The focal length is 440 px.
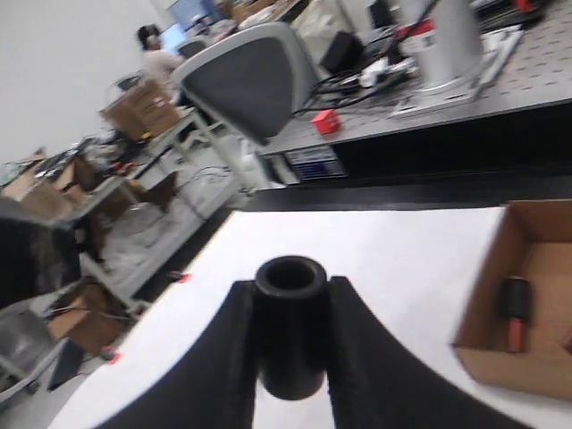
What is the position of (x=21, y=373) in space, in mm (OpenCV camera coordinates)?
(-1640, 1088, 2706)

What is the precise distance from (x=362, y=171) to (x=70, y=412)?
577mm

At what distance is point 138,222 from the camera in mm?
2655

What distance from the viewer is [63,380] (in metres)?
2.35

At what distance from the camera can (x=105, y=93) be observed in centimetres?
395.7

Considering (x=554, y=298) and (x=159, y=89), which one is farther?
(x=159, y=89)

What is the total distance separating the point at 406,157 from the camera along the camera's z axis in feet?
2.15

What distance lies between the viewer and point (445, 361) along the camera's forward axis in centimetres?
37.9

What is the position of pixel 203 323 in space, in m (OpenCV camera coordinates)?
(-0.124, 0.184, 0.633)

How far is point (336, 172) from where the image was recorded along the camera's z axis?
785mm

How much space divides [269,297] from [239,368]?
17mm

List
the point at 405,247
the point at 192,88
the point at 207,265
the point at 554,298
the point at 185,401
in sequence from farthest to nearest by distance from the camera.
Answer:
the point at 192,88 > the point at 207,265 > the point at 405,247 > the point at 554,298 > the point at 185,401

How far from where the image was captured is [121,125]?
254.8 cm

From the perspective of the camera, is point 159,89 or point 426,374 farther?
point 159,89

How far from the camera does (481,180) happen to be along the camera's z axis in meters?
0.56

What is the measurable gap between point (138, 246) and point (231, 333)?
2691 millimetres

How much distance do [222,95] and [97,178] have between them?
1.50 m

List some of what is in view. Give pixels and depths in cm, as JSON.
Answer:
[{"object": "upright black sleeve", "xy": [288, 326], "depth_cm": 9.9}, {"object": "box", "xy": [550, 268], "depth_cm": 39.4}]
